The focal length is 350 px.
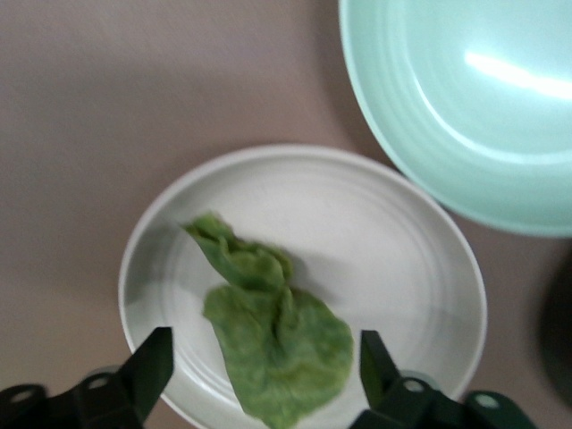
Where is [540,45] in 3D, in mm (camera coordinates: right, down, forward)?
(109, -75, 149)

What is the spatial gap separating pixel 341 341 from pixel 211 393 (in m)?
0.103

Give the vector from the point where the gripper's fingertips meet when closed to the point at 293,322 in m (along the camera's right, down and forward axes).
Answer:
(0.013, -0.010, 0.011)

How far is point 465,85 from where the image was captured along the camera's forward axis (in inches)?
6.15

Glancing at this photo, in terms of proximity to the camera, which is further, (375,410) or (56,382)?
(56,382)

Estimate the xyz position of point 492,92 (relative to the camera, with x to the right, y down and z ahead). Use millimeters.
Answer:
(92, -57, 156)

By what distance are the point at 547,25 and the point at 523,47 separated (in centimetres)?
1.1

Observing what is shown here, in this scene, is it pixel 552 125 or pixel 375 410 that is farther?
pixel 552 125

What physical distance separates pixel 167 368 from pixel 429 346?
142 millimetres

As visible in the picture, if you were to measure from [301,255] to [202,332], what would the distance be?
0.081m

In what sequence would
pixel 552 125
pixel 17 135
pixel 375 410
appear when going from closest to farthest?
pixel 375 410 → pixel 552 125 → pixel 17 135

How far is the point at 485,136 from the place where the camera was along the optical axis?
0.531ft

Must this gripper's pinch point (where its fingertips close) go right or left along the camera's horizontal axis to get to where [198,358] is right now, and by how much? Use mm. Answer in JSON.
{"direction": "left", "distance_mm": 47}

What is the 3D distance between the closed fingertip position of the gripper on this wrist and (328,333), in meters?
0.033

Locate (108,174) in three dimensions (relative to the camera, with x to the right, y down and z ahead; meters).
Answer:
(-0.102, -0.025, 0.195)

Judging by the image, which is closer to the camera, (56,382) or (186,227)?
(186,227)

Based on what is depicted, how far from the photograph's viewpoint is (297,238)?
0.190 m

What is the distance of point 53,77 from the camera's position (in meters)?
0.180

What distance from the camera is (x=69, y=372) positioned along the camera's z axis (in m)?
0.246

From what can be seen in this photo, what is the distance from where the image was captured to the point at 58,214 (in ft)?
0.675

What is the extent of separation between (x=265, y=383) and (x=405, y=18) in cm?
19.5

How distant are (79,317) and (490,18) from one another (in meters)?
0.285

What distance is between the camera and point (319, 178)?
17.3 centimetres

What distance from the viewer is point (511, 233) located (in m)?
0.184

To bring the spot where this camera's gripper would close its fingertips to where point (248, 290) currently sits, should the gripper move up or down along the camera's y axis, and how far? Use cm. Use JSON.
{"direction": "up", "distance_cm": 2.5}

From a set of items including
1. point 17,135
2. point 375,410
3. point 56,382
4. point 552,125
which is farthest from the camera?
point 56,382

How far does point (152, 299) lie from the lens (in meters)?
0.201
